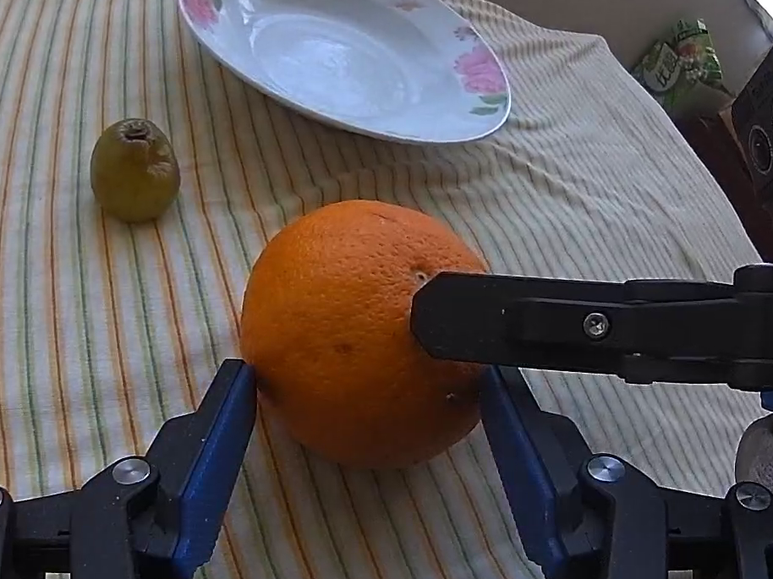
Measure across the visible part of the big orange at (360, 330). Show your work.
Actual size ≈ 6.7 cm
Opposite edges: (354, 466), (367, 200)
Size in pixels = √((367 - 354)² + (466 - 200)²) = 266 px
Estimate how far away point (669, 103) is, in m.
0.77
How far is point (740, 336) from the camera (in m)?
0.06
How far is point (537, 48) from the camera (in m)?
0.40
